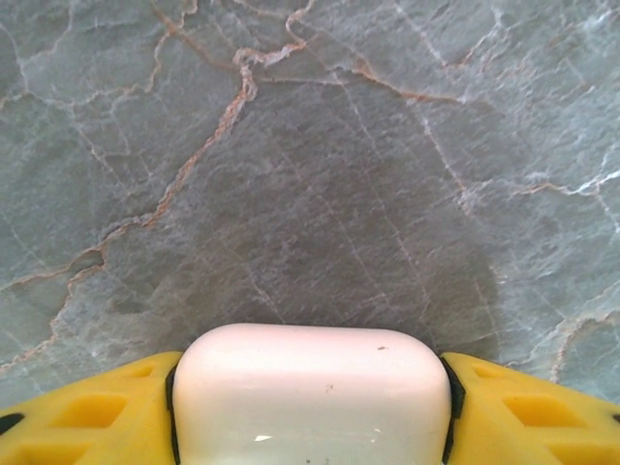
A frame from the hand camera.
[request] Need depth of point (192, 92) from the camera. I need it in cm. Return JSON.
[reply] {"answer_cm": 7.7}
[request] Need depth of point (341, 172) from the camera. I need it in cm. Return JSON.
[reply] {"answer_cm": 8.1}
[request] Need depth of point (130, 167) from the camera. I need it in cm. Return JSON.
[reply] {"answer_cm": 8.2}
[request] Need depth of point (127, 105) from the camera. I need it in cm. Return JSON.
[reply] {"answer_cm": 7.8}
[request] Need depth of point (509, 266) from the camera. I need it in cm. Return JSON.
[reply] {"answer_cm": 8.5}
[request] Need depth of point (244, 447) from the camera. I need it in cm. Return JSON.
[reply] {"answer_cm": 7.5}
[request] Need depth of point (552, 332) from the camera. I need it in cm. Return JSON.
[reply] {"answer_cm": 8.9}
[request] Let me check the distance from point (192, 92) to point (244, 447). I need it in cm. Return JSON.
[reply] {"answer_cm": 7.2}
